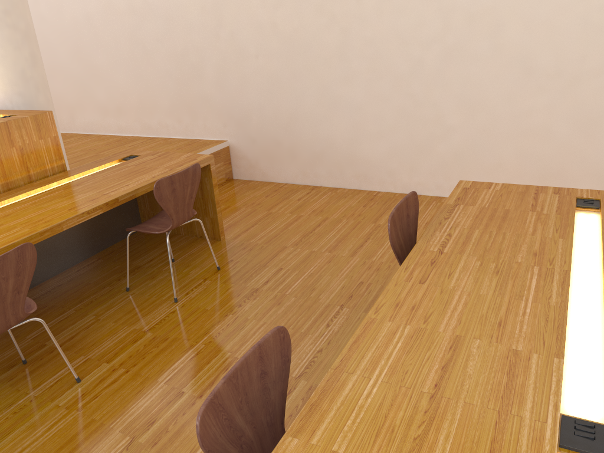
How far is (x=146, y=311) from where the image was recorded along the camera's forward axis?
283 cm

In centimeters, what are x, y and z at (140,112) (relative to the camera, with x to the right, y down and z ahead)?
(-163, -114, 527)

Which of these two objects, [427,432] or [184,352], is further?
[184,352]

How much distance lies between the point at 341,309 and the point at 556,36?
2.32 m

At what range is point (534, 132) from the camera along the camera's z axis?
145 inches

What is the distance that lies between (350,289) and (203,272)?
93 centimetres

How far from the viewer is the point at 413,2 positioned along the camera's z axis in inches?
146

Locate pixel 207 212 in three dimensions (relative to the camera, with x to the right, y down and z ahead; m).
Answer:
(-0.65, -0.10, 3.61)

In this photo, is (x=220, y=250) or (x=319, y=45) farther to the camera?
(x=319, y=45)

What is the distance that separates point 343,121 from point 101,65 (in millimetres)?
2659

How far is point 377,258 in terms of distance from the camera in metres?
3.23

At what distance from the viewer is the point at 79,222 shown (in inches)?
101

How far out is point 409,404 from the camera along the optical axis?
3.86 feet

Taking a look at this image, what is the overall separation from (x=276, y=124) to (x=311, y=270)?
74.4 inches

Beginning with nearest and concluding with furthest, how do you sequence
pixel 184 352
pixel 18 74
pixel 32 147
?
pixel 184 352 < pixel 32 147 < pixel 18 74

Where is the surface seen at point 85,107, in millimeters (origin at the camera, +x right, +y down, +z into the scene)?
(-2318, -1271, 5595)

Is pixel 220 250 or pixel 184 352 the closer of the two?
pixel 184 352

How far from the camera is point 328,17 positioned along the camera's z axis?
4.04 metres

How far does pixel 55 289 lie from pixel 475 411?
273 cm

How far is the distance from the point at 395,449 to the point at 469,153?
127 inches

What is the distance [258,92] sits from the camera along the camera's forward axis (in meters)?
4.57

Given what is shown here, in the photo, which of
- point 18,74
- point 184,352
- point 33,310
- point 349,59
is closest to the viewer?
point 33,310

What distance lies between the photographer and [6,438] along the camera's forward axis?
6.62ft
